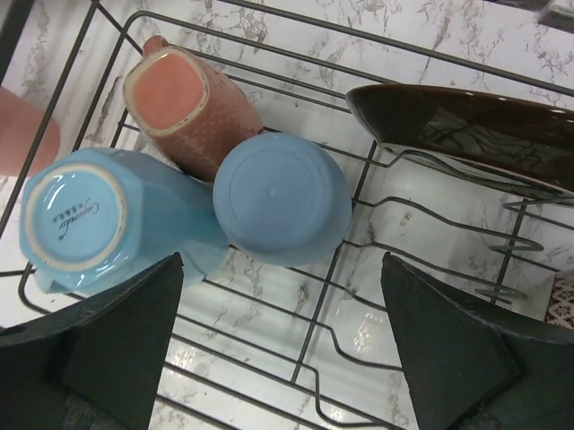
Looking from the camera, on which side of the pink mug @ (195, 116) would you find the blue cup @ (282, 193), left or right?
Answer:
Right.
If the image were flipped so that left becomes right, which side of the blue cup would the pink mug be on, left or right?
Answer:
Right.
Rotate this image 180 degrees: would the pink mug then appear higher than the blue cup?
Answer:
No.
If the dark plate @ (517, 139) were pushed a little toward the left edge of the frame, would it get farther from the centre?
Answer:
No.
